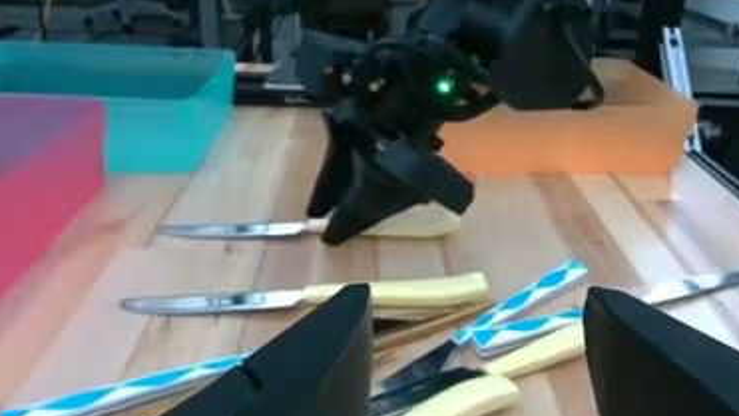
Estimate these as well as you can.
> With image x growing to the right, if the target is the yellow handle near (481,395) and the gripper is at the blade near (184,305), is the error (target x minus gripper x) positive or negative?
positive
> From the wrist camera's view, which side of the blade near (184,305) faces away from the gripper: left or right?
left
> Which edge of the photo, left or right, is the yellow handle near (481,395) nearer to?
right
